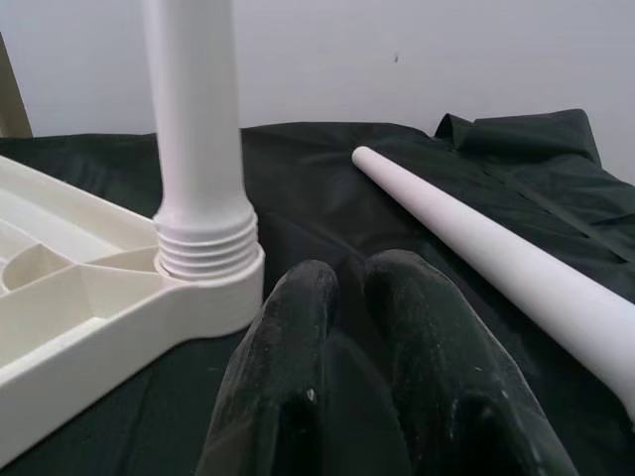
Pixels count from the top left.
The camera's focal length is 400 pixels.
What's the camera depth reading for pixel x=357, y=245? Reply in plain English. It's roughly 28.1 cm from the lens.
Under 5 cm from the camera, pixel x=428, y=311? no
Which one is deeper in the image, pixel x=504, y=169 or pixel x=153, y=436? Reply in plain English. Pixel x=504, y=169 is the more distant one.
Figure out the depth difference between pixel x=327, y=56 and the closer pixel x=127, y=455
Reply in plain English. Roughly 39.3 cm farther from the camera.
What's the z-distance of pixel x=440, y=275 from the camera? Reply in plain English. Close to 8.0 cm.
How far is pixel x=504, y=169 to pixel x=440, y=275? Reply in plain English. I'd say 44.1 cm.
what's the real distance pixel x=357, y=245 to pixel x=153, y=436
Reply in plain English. It comes to 17.3 cm.
